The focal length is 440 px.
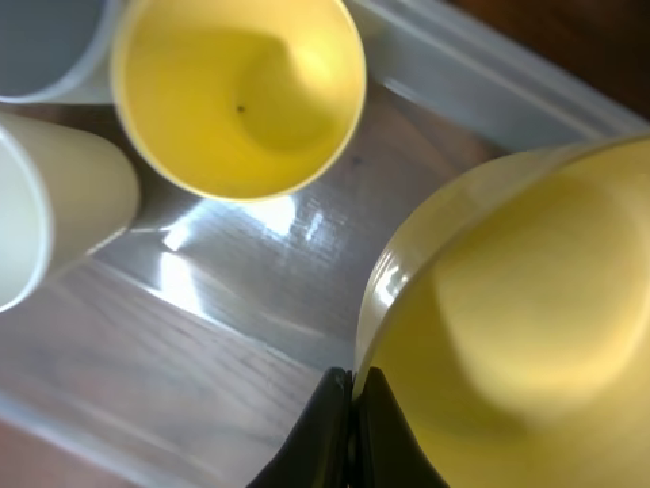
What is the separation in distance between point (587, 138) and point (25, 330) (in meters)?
0.325

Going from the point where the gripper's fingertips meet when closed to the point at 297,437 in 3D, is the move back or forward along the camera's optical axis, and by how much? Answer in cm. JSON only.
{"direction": "back", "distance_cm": 3.1}

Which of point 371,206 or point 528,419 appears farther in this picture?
point 371,206

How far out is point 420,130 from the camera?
212 millimetres

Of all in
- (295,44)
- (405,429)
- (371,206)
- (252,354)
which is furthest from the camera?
(252,354)

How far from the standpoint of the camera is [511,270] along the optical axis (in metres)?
0.136

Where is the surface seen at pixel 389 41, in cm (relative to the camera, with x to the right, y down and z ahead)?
(3.0, -9.5, 20.4)

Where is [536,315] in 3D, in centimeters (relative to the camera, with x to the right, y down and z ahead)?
(6.9, 2.3, 13.9)

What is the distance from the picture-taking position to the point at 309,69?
0.668 ft

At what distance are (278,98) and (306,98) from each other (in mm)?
14

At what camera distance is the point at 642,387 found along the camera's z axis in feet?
0.441

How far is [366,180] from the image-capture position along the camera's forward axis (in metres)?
0.221

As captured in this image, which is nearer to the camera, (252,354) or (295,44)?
(295,44)

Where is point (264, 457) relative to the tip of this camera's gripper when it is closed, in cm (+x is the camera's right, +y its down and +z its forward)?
(-4.2, 9.6, 17.5)

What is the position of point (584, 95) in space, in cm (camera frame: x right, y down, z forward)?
(12.3, -7.1, 20.1)

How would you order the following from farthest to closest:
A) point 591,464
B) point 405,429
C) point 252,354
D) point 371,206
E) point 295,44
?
point 252,354 > point 371,206 > point 295,44 > point 591,464 > point 405,429

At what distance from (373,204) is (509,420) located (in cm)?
11.9

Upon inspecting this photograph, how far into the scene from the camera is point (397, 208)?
22.2 centimetres

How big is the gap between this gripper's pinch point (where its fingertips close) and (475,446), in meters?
0.069

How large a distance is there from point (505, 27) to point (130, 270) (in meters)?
0.228

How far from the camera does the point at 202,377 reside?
10.25 inches

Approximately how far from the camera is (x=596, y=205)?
0.127m

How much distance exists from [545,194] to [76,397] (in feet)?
0.927

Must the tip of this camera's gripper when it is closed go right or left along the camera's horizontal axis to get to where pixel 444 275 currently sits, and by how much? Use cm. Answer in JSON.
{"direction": "right", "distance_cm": 3.3}

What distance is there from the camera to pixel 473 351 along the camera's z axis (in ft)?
0.466

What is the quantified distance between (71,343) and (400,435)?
258 mm

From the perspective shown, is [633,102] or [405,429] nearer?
[405,429]
